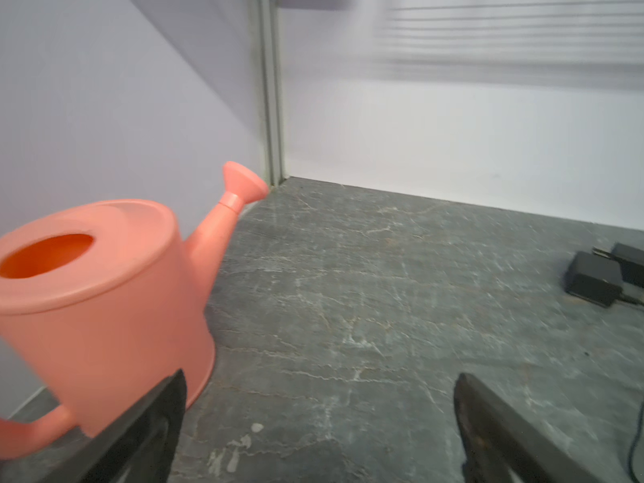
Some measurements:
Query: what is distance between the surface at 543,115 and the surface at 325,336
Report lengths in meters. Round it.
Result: 0.43 m
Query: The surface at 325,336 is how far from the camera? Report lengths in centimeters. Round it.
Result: 24 cm
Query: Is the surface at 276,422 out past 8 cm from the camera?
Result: Yes
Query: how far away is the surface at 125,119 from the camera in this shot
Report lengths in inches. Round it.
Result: 11 in
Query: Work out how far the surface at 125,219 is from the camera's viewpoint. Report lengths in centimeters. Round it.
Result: 16 cm
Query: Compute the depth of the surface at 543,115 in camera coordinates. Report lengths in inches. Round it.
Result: 16 in
